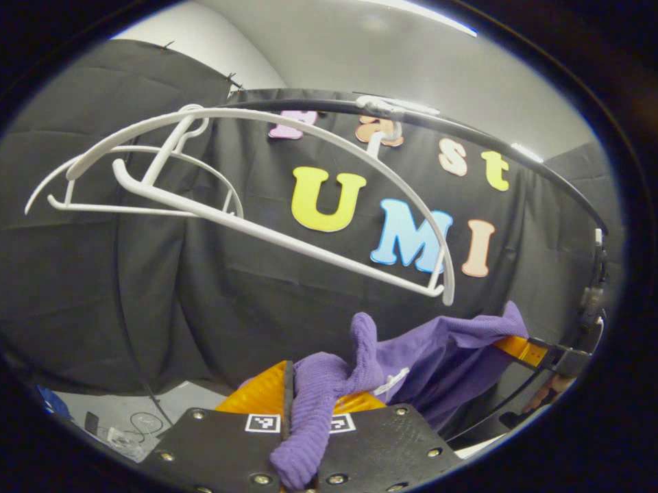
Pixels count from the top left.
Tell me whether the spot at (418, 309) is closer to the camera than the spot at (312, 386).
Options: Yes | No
No

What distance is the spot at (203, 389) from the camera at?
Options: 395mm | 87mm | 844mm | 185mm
844mm

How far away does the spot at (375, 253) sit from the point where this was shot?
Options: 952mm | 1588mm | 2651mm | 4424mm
952mm

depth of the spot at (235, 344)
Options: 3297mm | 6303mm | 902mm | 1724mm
902mm

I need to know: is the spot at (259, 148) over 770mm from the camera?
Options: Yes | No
Yes

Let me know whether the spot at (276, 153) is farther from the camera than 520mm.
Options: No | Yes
Yes

